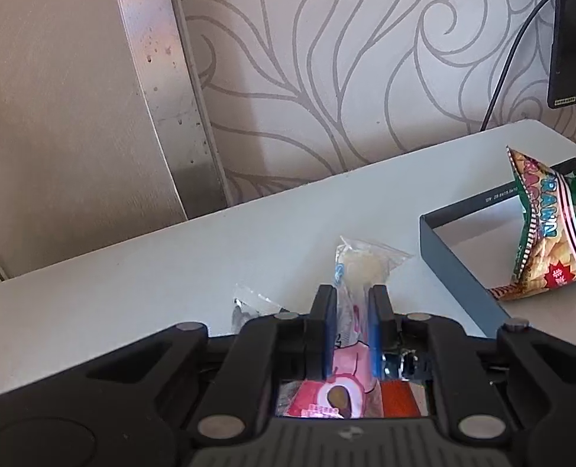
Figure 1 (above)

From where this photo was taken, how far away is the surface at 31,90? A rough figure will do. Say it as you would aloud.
Three hundred ninety millimetres
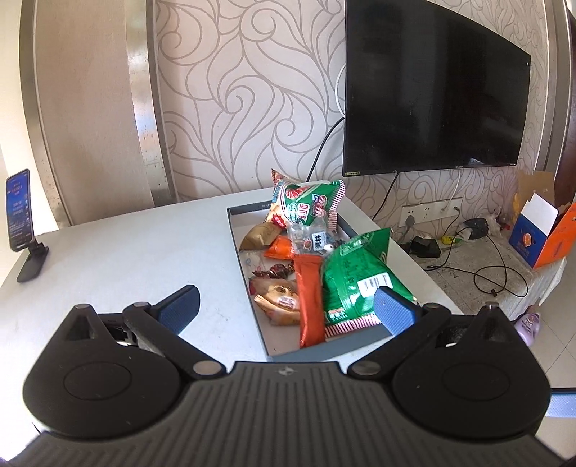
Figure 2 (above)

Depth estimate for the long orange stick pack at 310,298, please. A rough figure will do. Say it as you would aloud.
Two hundred sixty-nine millimetres
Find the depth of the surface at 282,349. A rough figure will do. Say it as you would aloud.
Two hundred sixty-eight millimetres
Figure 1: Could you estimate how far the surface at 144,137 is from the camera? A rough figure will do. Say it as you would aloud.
Four hundred fifty millimetres
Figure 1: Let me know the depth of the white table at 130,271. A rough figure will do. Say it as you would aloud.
Three hundred ninety-one millimetres
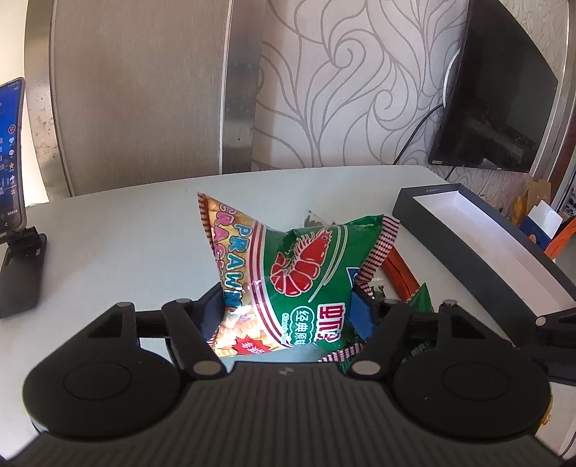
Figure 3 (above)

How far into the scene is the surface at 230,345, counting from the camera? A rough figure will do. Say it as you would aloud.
One hundred twenty-six millimetres
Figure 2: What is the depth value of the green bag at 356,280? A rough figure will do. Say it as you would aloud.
Two hundred sixty-one millimetres
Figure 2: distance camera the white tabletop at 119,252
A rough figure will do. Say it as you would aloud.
Four hundred twenty-three millimetres
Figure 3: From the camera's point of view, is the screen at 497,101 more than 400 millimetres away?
Yep
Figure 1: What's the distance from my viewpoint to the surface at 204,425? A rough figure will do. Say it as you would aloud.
Sixty-four millimetres
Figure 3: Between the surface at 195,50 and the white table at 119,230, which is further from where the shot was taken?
The surface at 195,50
